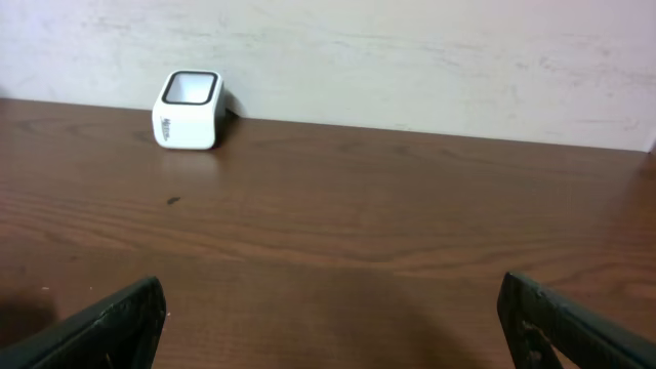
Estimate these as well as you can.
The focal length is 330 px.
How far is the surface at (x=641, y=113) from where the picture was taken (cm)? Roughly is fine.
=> Depth: 55 centimetres.
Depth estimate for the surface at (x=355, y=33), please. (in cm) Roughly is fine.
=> I'd estimate 52 centimetres.
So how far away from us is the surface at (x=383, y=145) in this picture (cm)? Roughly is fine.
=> Its depth is about 54 centimetres.
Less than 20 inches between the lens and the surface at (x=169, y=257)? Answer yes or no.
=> Yes
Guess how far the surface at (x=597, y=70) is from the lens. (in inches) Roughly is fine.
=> The depth is 21 inches.
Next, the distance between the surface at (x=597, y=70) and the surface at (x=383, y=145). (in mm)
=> Roughly 357 millimetres.
